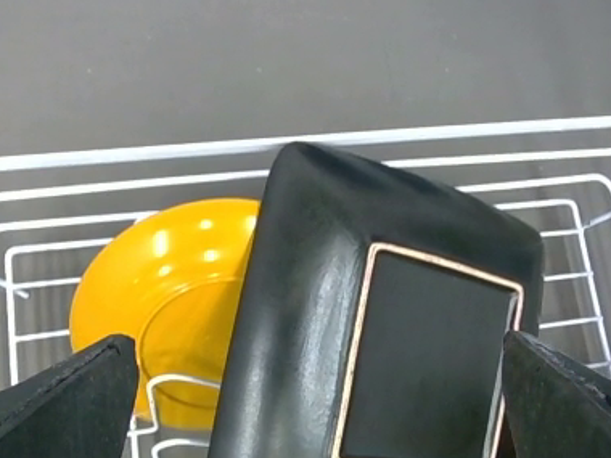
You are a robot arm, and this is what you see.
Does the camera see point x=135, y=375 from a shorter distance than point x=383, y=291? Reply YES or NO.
YES

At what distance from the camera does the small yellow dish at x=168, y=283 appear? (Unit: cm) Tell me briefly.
The depth is 28.7 cm.

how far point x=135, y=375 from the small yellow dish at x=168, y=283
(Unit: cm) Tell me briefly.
It comes to 13.8 cm.

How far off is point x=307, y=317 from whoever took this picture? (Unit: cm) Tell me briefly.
Roughly 27.5 cm.

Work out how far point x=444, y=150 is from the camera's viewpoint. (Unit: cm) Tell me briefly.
Looks like 44.0 cm.

